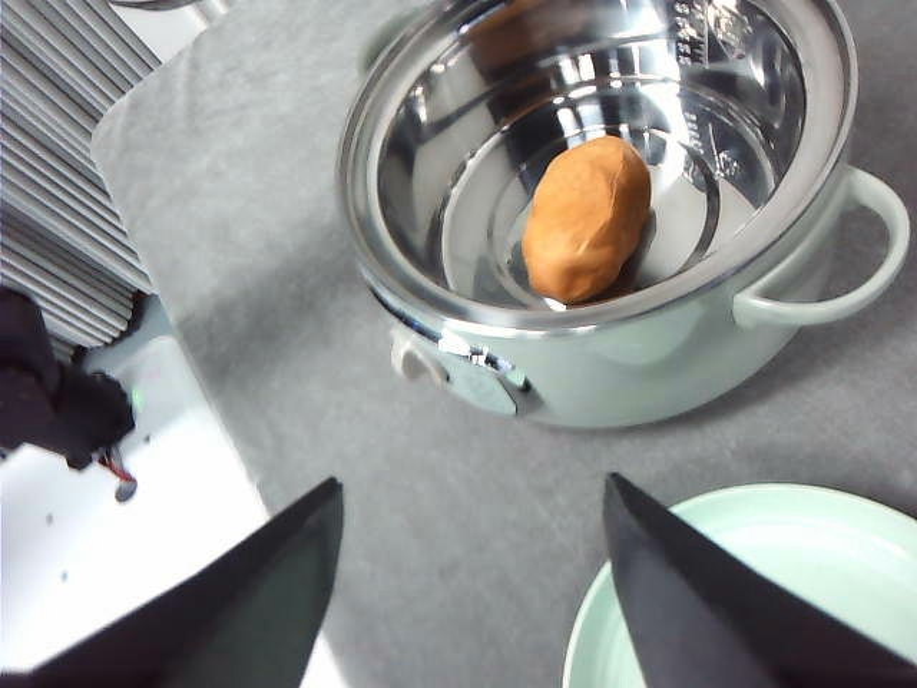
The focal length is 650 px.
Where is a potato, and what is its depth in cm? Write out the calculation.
Pixel: (585, 220)
Opposite edges: (547, 300), (625, 140)
Apparent size = √((625 - 547)² + (300 - 140)²) = 178 px
Actual size ≈ 9.0 cm
Depth = focal length × actual size / apparent size = 650 × 9.0 / 178 = 32.9 cm
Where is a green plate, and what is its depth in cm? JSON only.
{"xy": [831, 564], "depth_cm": 30.3}
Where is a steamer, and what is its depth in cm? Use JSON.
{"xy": [674, 356], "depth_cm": 27.7}
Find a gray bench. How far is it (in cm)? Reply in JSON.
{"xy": [285, 258], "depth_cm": 51.2}
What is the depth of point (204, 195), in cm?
57.7
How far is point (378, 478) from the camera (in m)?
0.406
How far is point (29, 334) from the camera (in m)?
0.401
